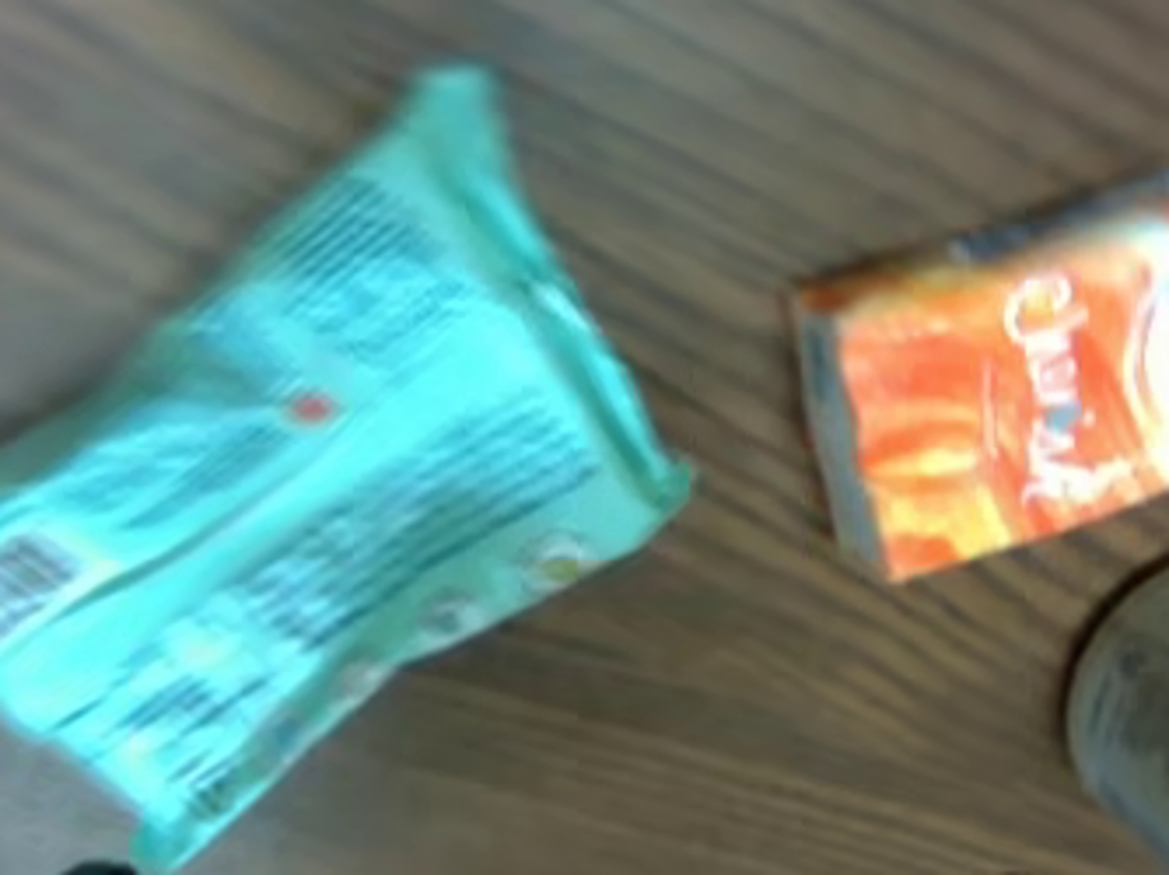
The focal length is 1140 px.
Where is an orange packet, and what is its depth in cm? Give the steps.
Pixel: (1041, 355)
Endpoints: (998, 227), (1086, 519)
Size in the image = √((1086 − 998)² + (519 − 227)²) = 305 px
Actual size ≈ 5.3 cm
Depth = focal length × actual size ÷ size in the image = 1140 × 5.3 ÷ 305 = 19.8 cm
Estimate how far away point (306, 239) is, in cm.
17.3
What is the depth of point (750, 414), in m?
0.209
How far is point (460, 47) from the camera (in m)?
0.178
